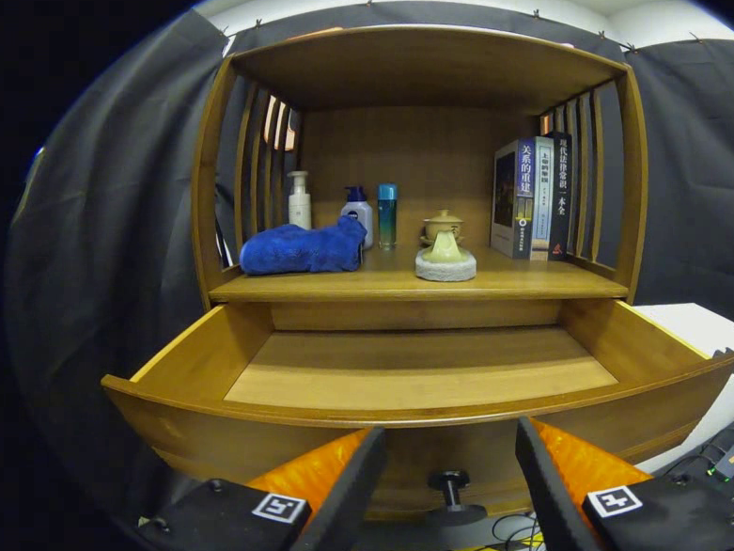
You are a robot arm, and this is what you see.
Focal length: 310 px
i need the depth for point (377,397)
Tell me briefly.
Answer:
The depth of point (377,397) is 317 mm.
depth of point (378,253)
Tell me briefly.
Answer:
The picture puts point (378,253) at a depth of 564 mm.
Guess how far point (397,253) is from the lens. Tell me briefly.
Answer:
In camera coordinates, point (397,253) has a depth of 560 mm.
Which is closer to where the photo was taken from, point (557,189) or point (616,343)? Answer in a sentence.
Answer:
Between point (557,189) and point (616,343), the one closer to the camera is point (616,343).
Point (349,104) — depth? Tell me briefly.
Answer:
The depth of point (349,104) is 586 mm.
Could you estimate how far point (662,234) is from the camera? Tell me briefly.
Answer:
Point (662,234) lies at roughly 739 mm from the camera.
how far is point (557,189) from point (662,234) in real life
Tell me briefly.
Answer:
Between point (662,234) and point (557,189), the distance is 805 mm.
